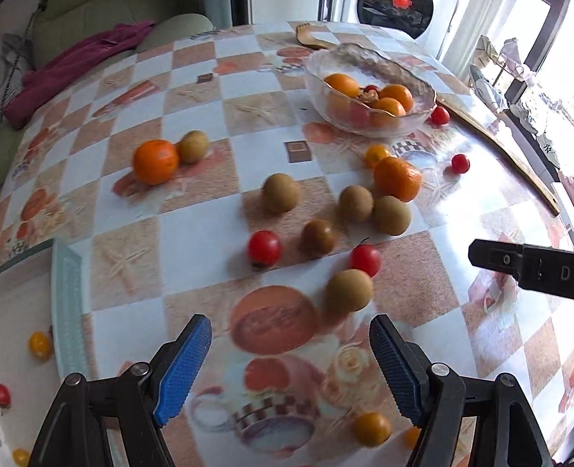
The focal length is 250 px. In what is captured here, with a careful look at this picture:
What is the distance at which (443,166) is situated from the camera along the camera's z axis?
21.0cm

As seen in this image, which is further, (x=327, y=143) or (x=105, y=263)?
(x=327, y=143)

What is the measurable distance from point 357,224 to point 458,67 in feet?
5.872

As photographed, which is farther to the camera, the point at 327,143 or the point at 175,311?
the point at 327,143

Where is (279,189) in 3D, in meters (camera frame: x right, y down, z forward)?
(-0.005, -0.028, 0.161)

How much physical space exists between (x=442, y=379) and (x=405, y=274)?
0.351 ft

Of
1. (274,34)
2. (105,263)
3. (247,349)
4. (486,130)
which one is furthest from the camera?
(274,34)

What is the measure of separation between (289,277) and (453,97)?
0.355 meters

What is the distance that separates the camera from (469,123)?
23.6 cm

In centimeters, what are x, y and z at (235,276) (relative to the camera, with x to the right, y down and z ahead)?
(-3.2, 2.7, 15.7)

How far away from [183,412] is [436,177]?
10.72 inches

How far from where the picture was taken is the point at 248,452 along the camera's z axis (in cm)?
10.8

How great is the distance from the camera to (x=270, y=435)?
4.47 inches

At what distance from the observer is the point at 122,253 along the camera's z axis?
0.530ft

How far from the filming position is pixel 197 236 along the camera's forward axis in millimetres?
169

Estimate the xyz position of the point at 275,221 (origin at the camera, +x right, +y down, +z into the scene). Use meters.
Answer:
(-0.008, -0.008, 0.176)

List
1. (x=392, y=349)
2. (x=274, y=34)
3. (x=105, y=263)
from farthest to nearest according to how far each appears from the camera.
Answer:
1. (x=274, y=34)
2. (x=105, y=263)
3. (x=392, y=349)

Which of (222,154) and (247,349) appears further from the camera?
(222,154)

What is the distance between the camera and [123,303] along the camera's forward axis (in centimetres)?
14.5

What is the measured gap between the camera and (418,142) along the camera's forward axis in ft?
0.727

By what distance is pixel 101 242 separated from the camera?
16.5cm

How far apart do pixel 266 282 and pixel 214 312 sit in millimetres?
38

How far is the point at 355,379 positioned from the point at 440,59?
2.032m
